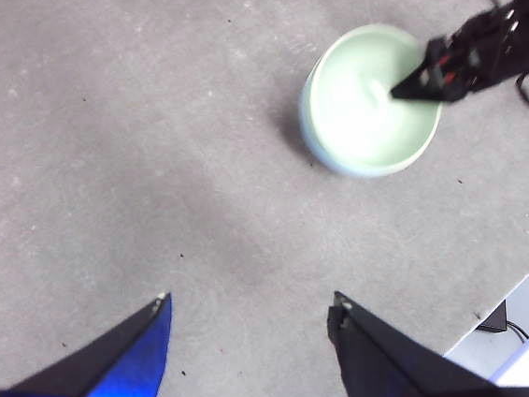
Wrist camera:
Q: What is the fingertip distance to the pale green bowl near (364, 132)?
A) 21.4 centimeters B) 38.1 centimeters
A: B
